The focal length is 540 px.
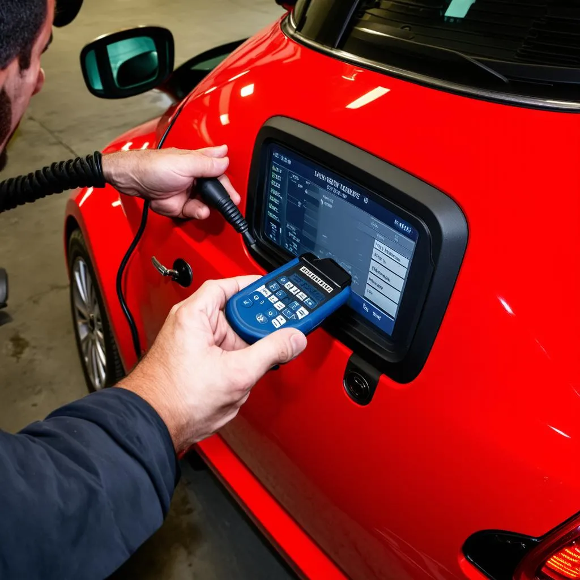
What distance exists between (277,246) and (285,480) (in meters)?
0.47

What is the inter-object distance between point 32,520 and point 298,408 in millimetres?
449

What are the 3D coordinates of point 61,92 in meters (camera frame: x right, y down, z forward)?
(-2.04, -1.76, 4.84)

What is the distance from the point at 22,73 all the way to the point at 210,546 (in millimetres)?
1333

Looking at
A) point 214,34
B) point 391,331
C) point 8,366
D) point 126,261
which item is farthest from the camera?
point 214,34

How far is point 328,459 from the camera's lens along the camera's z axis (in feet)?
2.93

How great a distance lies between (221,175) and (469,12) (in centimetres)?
51

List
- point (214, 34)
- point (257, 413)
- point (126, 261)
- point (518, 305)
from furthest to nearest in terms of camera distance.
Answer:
1. point (214, 34)
2. point (126, 261)
3. point (257, 413)
4. point (518, 305)

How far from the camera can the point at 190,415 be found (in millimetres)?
758

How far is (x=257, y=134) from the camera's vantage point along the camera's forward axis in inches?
36.6

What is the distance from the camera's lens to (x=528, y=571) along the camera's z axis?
0.67 metres

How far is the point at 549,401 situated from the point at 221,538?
1218mm

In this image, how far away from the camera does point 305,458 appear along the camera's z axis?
0.96 m

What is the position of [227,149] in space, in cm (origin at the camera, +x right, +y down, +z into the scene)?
(-12, -26, 102)

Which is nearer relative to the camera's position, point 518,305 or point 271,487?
point 518,305

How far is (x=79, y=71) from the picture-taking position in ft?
17.2

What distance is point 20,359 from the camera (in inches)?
85.0

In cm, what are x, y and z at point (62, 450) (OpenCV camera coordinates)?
(-28, 19, 66)

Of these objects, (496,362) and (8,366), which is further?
(8,366)

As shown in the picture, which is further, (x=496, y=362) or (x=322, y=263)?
(x=322, y=263)

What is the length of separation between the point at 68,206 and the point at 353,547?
1309 mm

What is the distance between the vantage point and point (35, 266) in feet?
8.77

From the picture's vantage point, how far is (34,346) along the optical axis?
2223 millimetres
